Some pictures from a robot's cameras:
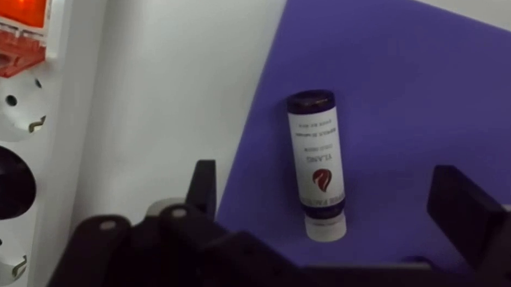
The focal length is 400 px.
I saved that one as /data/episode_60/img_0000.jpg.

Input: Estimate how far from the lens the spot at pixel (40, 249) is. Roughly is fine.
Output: 208 millimetres
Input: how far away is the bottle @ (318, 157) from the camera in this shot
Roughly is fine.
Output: 197 millimetres
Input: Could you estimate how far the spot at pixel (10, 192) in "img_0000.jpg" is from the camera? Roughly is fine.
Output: 186 millimetres
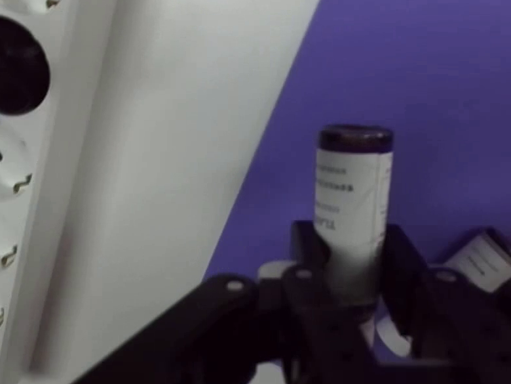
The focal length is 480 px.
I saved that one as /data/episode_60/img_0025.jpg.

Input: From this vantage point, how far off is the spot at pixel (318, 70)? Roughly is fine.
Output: 219 millimetres
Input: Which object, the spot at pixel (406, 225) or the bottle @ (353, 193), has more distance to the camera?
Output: the spot at pixel (406, 225)
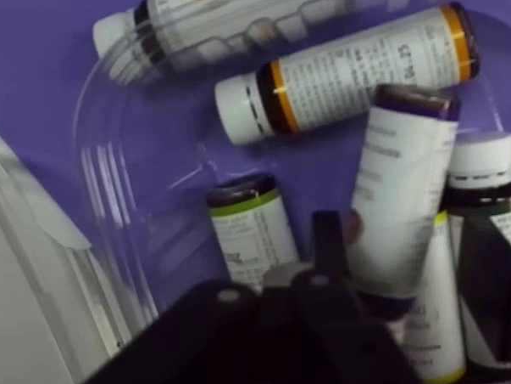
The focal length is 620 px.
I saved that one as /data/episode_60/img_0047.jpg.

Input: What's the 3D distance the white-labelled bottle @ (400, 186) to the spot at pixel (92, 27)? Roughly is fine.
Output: 105 millimetres
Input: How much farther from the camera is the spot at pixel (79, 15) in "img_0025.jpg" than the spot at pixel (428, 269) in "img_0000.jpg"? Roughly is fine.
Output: 96 millimetres
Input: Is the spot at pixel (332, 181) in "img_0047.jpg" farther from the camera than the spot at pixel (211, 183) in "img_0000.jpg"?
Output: yes
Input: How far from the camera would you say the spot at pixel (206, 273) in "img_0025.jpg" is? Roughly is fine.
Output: 264 millimetres
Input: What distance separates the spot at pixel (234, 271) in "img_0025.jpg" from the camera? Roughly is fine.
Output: 261 millimetres
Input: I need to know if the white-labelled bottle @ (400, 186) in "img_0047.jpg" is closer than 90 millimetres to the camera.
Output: no
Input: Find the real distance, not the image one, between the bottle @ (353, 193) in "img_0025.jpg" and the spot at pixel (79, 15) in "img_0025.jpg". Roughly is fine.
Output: 130 millimetres
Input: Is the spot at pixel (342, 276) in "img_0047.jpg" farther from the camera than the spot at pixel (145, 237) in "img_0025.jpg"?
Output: no
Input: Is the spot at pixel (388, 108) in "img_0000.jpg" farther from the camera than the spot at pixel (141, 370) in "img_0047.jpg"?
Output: yes
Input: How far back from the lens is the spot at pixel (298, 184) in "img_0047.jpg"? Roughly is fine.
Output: 209 millimetres
